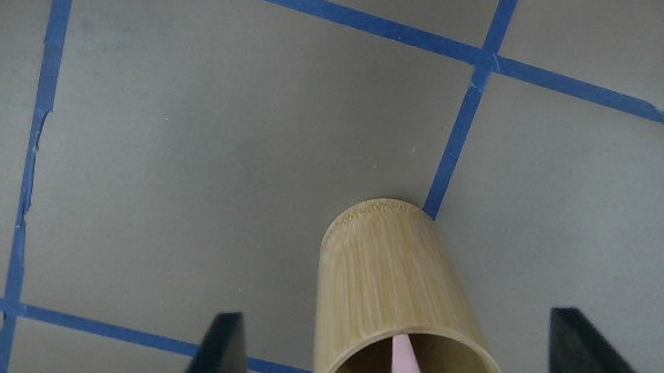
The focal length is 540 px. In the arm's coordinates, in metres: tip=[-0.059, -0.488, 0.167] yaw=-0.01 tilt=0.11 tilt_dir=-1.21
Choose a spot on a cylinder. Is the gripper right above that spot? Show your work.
Cylinder: at (389, 283)
Where the gripper would land: (363, 167)
Offset right in the picture ≈ 0.006 m
Offset up in the picture ≈ -0.029 m
Picture right, in the arm's axes = (cos(yaw), sin(yaw)) = (cos(-0.01), sin(-0.01)) = (1.000, -0.010)
Picture up, in the arm's axes = (-sin(yaw), cos(yaw)) = (0.010, 1.000)
Move = offset right · picture right + offset up · picture up = 0.006 · (1.000, -0.010) + (-0.029) · (0.010, 1.000) = (0.006, -0.029) m
Target = tip + move = (-0.059, -0.488) + (0.006, -0.029) = (-0.053, -0.517) m
Distance to move = √(0.006² + (-0.029)²) = 0.030 m
Lined up (within 0.02 m)? 0.030 ≥ 0.02, so no
